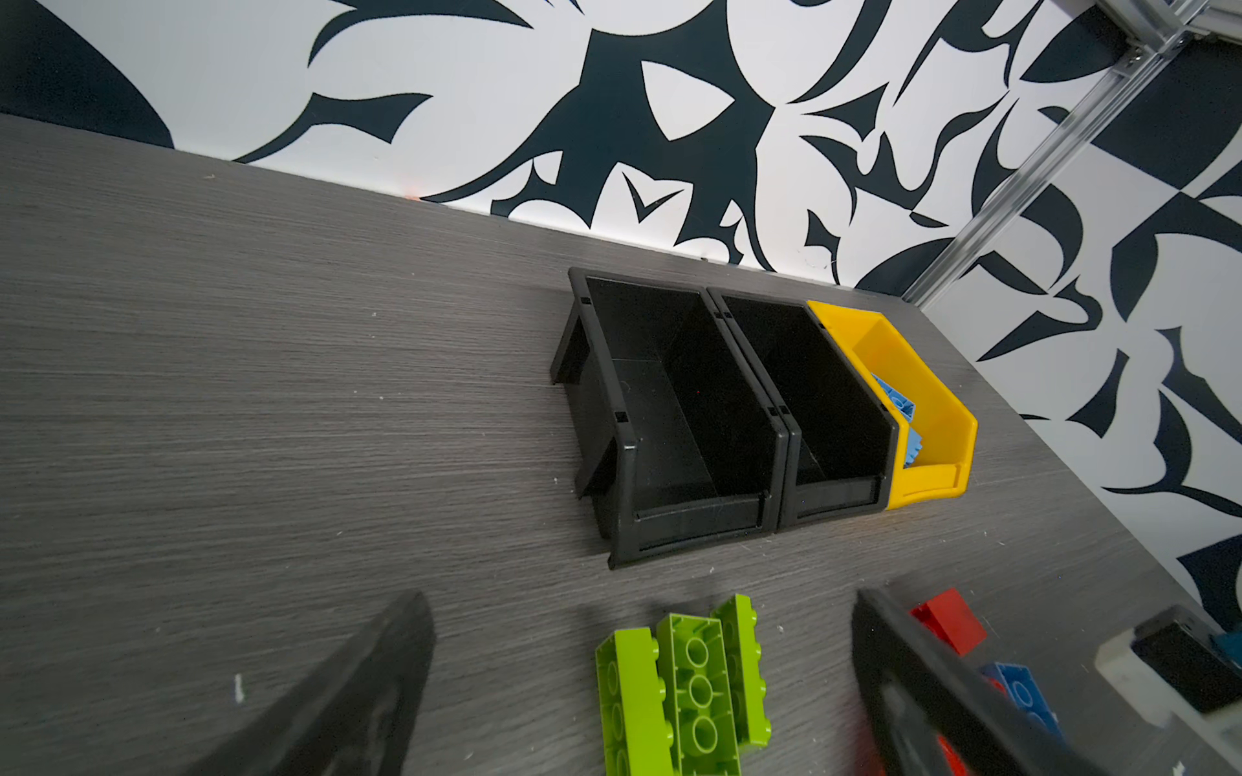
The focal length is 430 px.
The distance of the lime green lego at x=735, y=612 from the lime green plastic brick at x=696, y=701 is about 0.045 m.
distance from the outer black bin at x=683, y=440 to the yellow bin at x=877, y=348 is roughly 0.256 m
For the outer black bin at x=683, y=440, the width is 0.131 m.
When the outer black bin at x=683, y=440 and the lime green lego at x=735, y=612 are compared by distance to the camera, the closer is the lime green lego.
